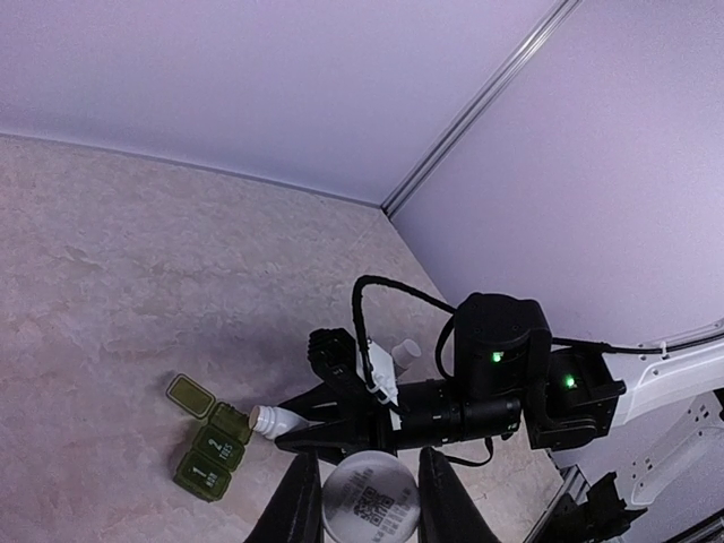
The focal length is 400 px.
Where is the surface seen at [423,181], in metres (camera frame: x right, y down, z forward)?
(0.147, -0.220, 0.949)

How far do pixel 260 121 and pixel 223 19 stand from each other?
0.199 metres

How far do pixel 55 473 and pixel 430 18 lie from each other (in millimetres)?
800

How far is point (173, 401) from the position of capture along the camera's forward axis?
30.5 cm

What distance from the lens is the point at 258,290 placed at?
0.493 m

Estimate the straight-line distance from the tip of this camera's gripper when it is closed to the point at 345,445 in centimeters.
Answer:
21.2

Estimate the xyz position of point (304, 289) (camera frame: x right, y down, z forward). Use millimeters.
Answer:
(-81, 23, 553)

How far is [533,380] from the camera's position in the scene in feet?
0.902

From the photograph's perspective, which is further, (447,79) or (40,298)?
(447,79)

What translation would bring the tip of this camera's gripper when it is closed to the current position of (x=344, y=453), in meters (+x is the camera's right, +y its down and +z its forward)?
(-0.016, 0.094, 0.203)

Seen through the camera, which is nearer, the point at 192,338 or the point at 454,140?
the point at 192,338

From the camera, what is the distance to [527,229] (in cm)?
77.4

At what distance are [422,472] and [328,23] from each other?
62.8 cm

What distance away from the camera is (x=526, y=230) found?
0.776 meters

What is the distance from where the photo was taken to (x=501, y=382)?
277 millimetres

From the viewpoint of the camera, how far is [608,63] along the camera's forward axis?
641 millimetres

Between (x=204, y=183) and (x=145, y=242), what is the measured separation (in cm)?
17.9

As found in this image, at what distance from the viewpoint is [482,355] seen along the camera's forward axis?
0.861 ft

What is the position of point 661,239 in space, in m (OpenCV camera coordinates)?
(0.544, -0.060, 0.588)

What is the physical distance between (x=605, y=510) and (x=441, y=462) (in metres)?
0.539

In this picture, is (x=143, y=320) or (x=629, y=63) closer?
(x=143, y=320)

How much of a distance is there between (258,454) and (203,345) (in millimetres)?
123

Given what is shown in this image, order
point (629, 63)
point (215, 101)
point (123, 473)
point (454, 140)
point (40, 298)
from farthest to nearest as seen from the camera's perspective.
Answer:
point (454, 140) > point (629, 63) > point (215, 101) > point (40, 298) > point (123, 473)

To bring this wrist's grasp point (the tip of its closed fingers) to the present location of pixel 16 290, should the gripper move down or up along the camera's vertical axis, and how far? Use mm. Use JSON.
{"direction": "up", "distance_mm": 34}

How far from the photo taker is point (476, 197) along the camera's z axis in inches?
33.61

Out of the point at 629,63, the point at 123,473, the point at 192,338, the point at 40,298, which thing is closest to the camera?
the point at 123,473

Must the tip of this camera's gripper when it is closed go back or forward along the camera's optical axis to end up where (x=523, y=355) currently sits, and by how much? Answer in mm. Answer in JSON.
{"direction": "forward", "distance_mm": 170}
